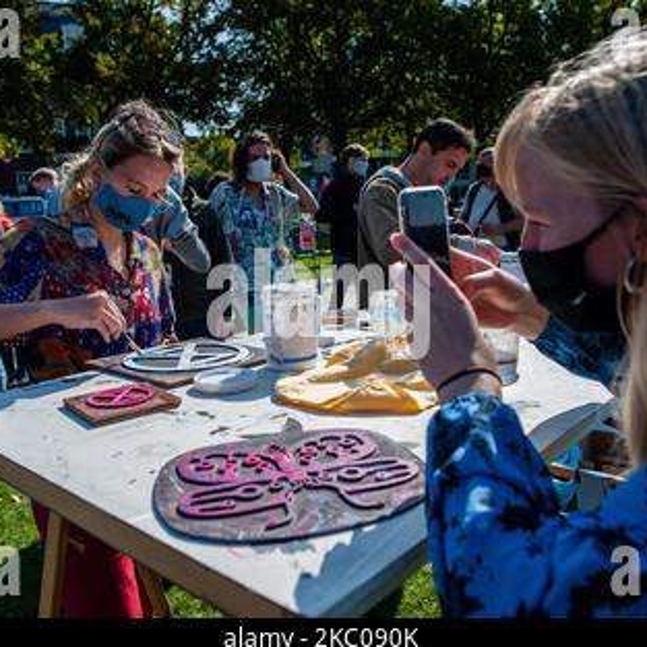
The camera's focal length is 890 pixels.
- How far do you reckon the black face mask at (x=573, y=286) is from the smartphone at (x=426, y=222)? Measure in meters.
- 0.35 m.
- Give me the range from the camera to the black face mask at (x=573, y=286). Measure in meters.
- 1.19 m.
- How far off is the blue face mask at (x=122, y=209) from whoever took this picture? Measure in meters.
- 2.01 m.
